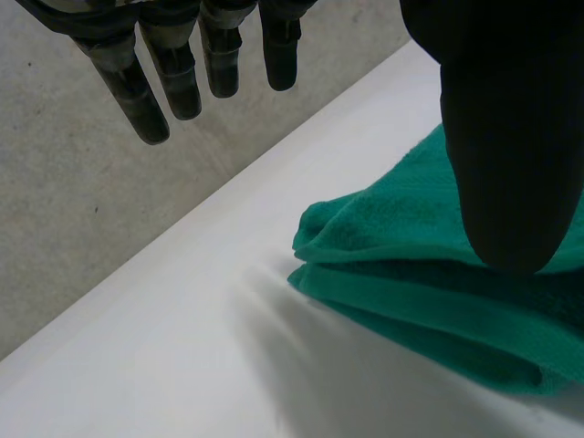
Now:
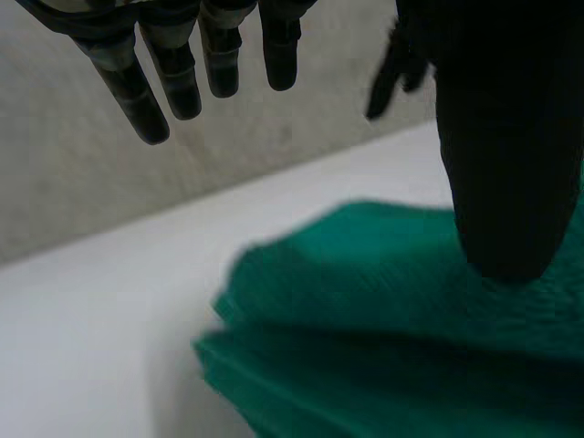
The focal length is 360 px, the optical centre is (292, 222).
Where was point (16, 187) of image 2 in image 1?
[75, 217]
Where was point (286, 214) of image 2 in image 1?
[322, 160]
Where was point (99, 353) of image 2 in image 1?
[209, 324]
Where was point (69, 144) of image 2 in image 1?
[104, 164]
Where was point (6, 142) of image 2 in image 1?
[52, 180]
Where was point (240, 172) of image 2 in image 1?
[262, 138]
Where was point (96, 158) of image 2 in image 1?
[131, 168]
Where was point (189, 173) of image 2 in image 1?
[216, 155]
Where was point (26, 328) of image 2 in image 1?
[138, 326]
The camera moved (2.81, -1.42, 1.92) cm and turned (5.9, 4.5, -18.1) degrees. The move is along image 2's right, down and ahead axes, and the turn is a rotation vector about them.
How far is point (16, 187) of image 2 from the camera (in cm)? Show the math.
Match in image 1: (75, 217)
Lens distortion: small
Corrected for the turn = (75, 217) rotated by (-5.9, -4.5, 18.1) degrees = (44, 179)
Parallax in x = 44 - 16 = 28 px
Pixels from centre = 44 - 292 = -248 px
Depth = (focal length × move right - pixels from centre × move ahead) / parallax = (360 × 2.81 - (-248) × 1.92) / 28 = (1011.6 - (-476.16)) / 28 = 1487.76 / 28 = 53.1 cm
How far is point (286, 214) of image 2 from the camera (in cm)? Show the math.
Match in image 1: (322, 160)
Lens distortion: small
Corrected for the turn = (322, 160) rotated by (-5.9, -4.5, 18.1) degrees = (306, 205)
Parallax in x = 306 - 286 = 20 px
Pixels from centre = 306 - 292 = 14 px
Depth = (focal length × move right - pixels from centre × move ahead) / parallax = (360 × 2.81 - 14 × 1.92) / 20 = (1011.6 - 26.88) / 20 = 984.72 / 20 = 49.2 cm
